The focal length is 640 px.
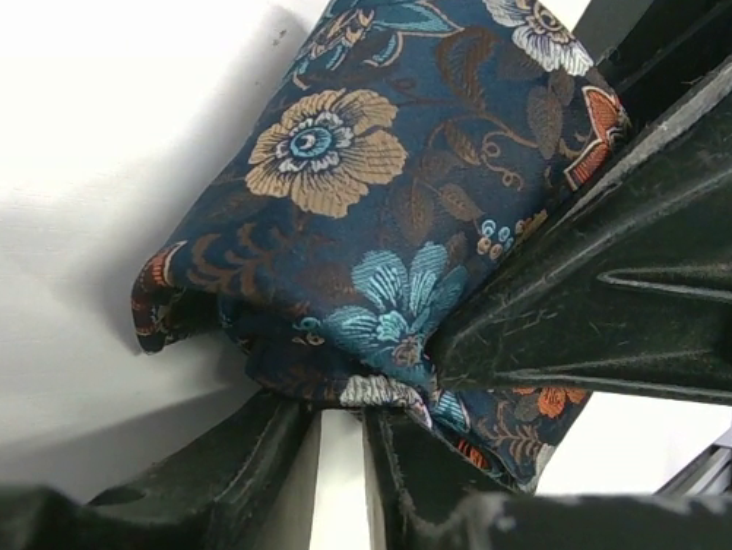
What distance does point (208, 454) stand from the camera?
8.8 centimetres

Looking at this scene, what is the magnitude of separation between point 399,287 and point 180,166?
0.052 metres

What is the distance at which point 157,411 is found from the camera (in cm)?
12.1

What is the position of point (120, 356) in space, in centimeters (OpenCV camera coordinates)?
(-4.5, 1.5, 11.5)

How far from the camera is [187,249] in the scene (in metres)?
0.098

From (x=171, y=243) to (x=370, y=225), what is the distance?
32mm

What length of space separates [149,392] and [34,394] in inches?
0.87

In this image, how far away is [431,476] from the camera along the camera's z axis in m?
0.081

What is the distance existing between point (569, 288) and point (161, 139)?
81mm

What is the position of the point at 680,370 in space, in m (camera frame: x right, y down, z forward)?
(0.066, 0.020, 0.134)

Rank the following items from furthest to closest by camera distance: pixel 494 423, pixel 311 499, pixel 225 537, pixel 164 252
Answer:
pixel 311 499 → pixel 494 423 → pixel 164 252 → pixel 225 537

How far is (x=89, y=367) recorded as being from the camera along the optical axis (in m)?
0.110

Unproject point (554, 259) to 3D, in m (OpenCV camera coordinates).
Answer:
(0.033, -0.003, 0.113)

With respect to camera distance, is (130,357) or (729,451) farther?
(729,451)

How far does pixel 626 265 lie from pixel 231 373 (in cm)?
8.3

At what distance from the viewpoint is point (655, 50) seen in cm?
14.5

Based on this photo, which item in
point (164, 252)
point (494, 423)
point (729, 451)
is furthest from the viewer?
point (729, 451)

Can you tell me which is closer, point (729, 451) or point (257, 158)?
point (257, 158)

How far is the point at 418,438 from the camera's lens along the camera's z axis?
96 mm

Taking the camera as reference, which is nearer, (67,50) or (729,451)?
(67,50)

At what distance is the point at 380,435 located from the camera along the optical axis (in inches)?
3.84

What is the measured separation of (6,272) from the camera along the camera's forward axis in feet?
0.325

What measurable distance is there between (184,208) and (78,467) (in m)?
0.052
